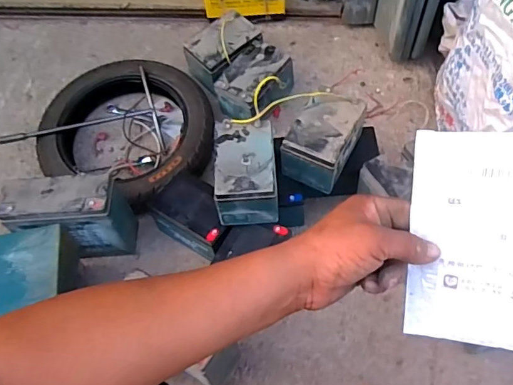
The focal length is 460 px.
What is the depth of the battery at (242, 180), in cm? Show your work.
Edge pixels: (238, 124), (244, 225)
Real size ≈ 17.2 cm
Size in the image = √((244 - 238)² + (225 - 124)²) = 101 px
Depth = focal length · real size / size in the image = 460 · 17.2 / 101 = 78.3 cm
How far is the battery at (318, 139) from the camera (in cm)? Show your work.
Edge pixels: (343, 97), (300, 183)
Real size ≈ 17.1 cm
Size in the image = √((343 - 300)² + (183 - 97)²) = 96 px
Depth = focal length · real size / size in the image = 460 · 17.1 / 96 = 81.9 cm
